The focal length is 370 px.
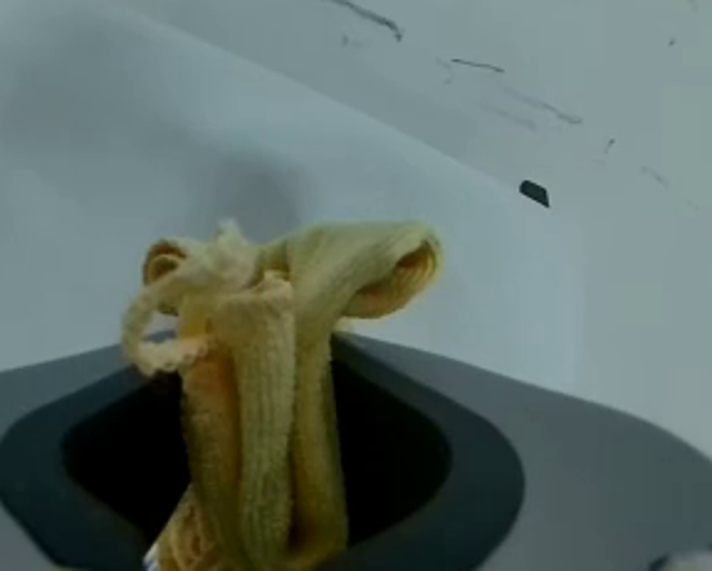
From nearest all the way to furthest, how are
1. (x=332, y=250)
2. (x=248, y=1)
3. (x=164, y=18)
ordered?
(x=332, y=250)
(x=248, y=1)
(x=164, y=18)

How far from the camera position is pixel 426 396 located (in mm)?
84

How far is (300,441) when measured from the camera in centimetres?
9.5

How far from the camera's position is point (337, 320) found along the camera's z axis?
0.095m

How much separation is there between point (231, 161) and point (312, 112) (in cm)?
5.6

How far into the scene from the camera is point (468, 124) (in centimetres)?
31.6

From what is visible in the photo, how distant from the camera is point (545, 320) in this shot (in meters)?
0.181

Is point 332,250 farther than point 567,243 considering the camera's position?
No

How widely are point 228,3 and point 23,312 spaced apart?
0.325 m

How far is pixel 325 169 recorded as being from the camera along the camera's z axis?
0.560ft

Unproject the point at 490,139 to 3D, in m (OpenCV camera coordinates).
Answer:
(0.127, -0.124, 0.322)

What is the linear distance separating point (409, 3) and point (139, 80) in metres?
0.213

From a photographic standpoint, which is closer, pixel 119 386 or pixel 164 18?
pixel 119 386

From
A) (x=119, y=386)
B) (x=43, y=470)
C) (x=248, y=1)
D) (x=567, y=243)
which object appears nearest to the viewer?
(x=43, y=470)

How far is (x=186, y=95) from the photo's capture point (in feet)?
0.527

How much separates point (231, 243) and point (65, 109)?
5.43 inches

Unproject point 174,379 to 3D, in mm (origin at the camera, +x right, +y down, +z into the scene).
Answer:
(-40, 23, 81)

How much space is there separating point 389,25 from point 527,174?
0.189m

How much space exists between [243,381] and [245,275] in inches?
0.98

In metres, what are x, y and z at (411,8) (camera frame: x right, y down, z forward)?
(0.054, -0.207, 0.239)

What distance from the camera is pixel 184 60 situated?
0.167 m

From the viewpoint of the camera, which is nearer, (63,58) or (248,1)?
(63,58)

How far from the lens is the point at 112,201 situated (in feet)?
0.433
